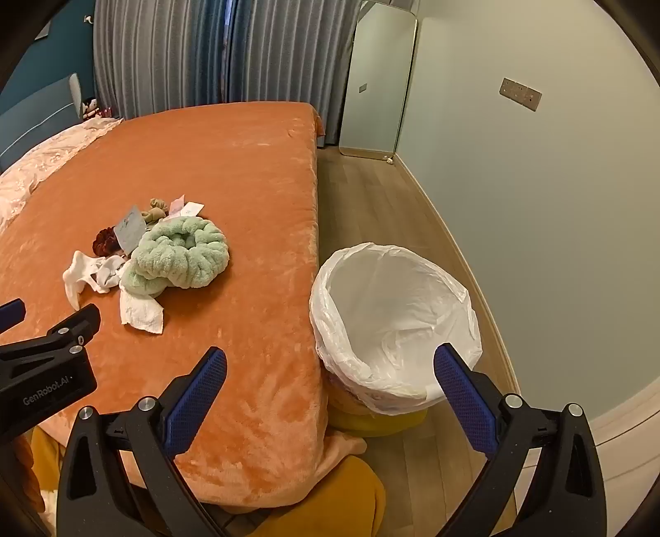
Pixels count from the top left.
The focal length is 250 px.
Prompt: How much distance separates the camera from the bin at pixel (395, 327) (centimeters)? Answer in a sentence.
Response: The depth of the bin at pixel (395, 327) is 52.0 centimeters.

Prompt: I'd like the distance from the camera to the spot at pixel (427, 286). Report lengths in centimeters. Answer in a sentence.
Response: The range from the camera to the spot at pixel (427, 286) is 44.1 centimeters.

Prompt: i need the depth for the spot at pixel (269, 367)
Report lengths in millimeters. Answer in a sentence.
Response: Looking through the camera, the spot at pixel (269, 367) is about 300 millimeters away.

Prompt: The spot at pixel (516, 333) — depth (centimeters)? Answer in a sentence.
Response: Measured from the camera, the spot at pixel (516, 333) is 80.3 centimeters away.

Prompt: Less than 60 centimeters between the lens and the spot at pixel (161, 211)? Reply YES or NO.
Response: YES.

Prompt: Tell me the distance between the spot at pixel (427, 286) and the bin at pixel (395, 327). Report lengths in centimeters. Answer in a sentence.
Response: The distance separating the spot at pixel (427, 286) and the bin at pixel (395, 327) is roughly 12.4 centimeters.

